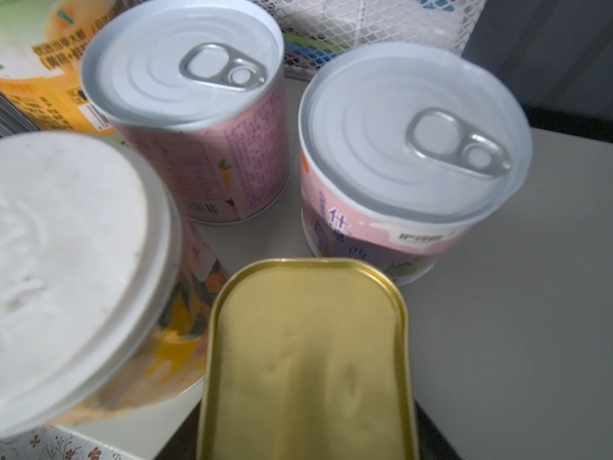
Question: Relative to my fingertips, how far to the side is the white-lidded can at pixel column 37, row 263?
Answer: Looks like 56 mm to the left.

